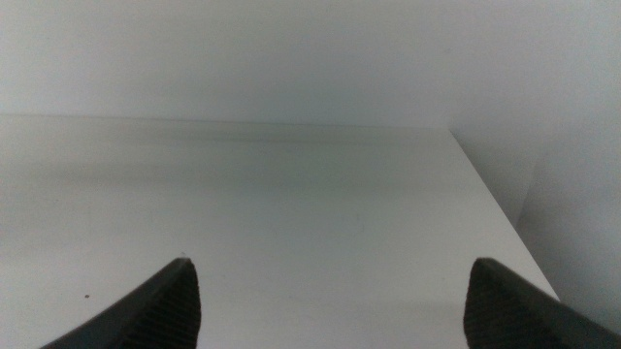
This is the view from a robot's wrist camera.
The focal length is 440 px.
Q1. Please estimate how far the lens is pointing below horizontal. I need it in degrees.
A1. 28

